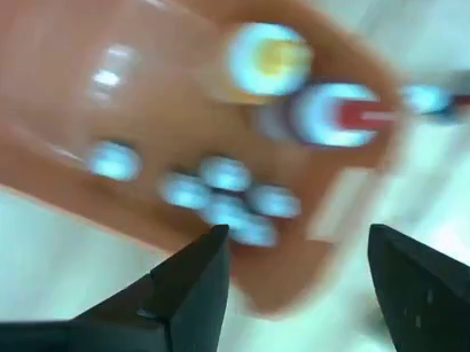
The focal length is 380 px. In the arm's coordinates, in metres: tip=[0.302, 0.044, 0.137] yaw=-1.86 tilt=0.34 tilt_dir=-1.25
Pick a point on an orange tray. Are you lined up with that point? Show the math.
Orange tray: pixel (13, 104)
Spot straight below the gripper: (236, 183)
Gap right in the picture ≈ -0.118 m
Gap up in the picture ≈ 0.045 m
Picture right, in the arm's axes = (cos(yaw), sin(yaw)) = (cos(-1.86), sin(-1.86)) = (-0.285, -0.958)
Picture up, in the arm's axes = (-sin(yaw), cos(yaw)) = (0.958, -0.285)
Move = gap right × picture right + gap up × picture up = -0.118 × (-0.285, -0.958) + 0.045 × (0.958, -0.285) = (0.077, 0.100) m
Target = tip + move = (0.302, 0.044) + (0.077, 0.100) = (0.379, 0.144) m
Distance to move = √(0.077² + 0.100²) = 0.126 m
Lined up (within 0.02 m)? 0.126 ≥ 0.02, so no
